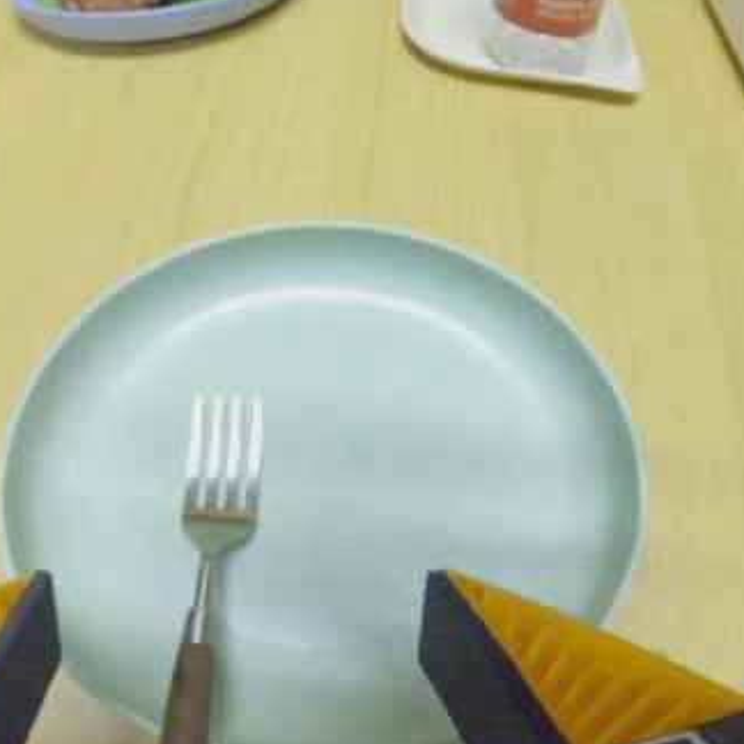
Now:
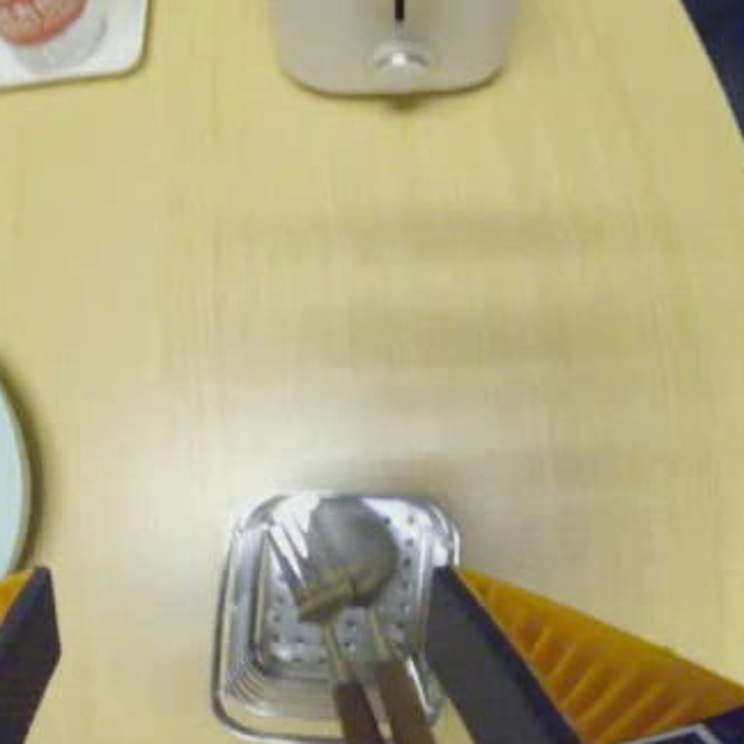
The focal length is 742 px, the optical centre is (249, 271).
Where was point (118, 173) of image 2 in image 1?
[641, 183]
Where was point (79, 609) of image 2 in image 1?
hidden
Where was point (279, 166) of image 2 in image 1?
out of view
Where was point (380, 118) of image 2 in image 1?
out of view
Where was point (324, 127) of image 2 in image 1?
out of view
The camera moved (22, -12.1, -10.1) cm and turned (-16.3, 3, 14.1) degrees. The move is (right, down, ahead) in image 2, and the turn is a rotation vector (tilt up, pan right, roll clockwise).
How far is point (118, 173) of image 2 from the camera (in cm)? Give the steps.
Same point in image 1: (641, 183)
Lens distortion: too large to triangulate
Depth ≈ 40.3 cm
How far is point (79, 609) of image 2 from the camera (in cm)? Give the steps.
Same point in image 1: hidden, so can't triangulate
Depth ≈ 31.0 cm
